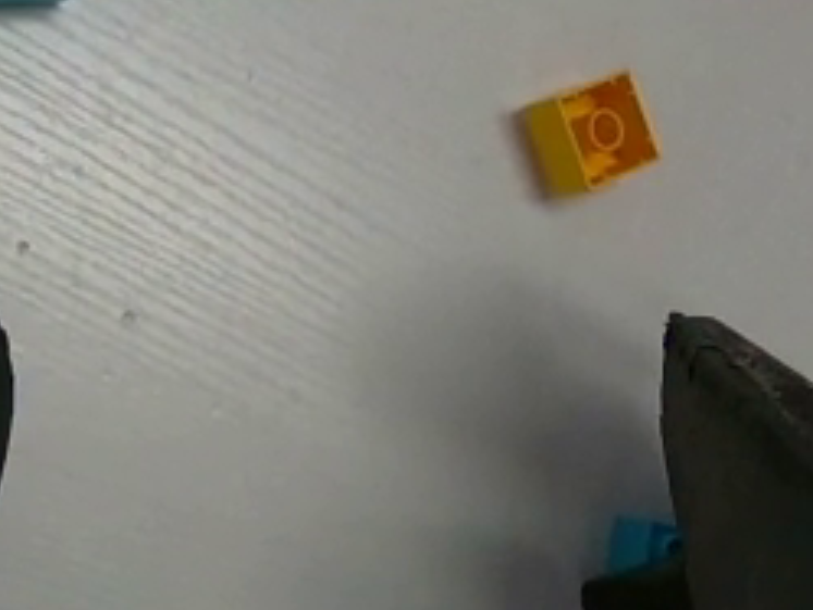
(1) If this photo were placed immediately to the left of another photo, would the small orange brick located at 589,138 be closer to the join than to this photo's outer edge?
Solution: yes
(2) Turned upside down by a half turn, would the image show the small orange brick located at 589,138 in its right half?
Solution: no
